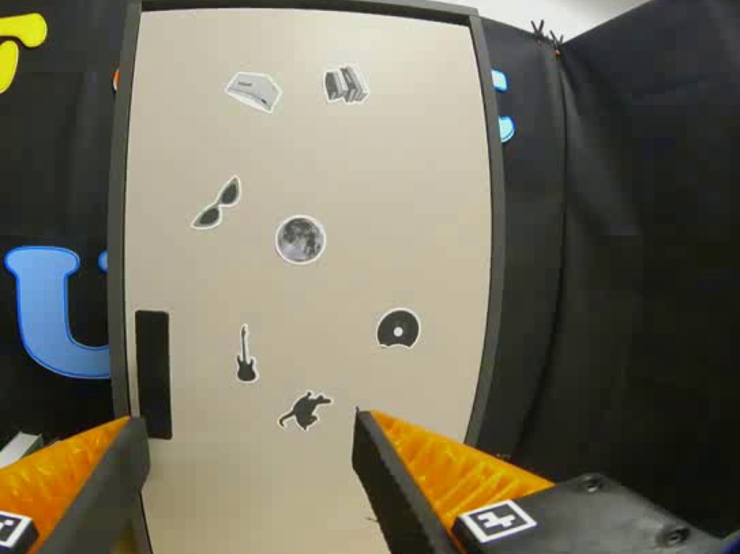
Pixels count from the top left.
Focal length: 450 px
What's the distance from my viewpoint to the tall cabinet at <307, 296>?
~0.369 m
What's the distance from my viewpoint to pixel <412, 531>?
~0.096 m
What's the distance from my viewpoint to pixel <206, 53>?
~0.317 m
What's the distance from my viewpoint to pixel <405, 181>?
~0.377 m
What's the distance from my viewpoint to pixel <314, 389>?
~0.381 m
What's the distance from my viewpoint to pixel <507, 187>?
~1.089 m
